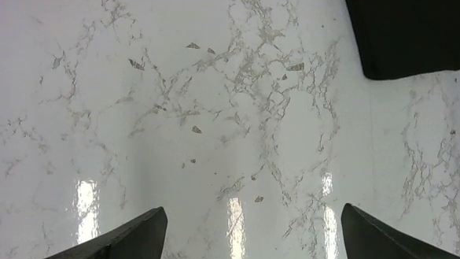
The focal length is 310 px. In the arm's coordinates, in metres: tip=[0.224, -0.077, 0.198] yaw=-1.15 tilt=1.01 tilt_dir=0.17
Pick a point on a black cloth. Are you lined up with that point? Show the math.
Black cloth: pixel (413, 29)
Going straight down, the gripper lands at: (191, 207)
Offset right in the image ≈ 0.291 m
Offset up in the image ≈ 0.236 m
Image right, in the arm's axes = (cos(yaw), sin(yaw)) = (cos(-1.15), sin(-1.15)) = (0.408, -0.913)
Image up, in the arm's axes = (-sin(yaw), cos(yaw)) = (0.913, 0.408)
Move = offset right · image right + offset up · image up = 0.291 · (0.408, -0.913) + 0.236 · (0.913, 0.408) = (0.334, -0.169) m
Target = tip + move = (0.224, -0.077) + (0.334, -0.169) = (0.558, -0.246) m
Length of the move = √(0.334² + (-0.169)²) = 0.374 m
Lined up (within 0.02 m)? 0.374 ≥ 0.02, so no
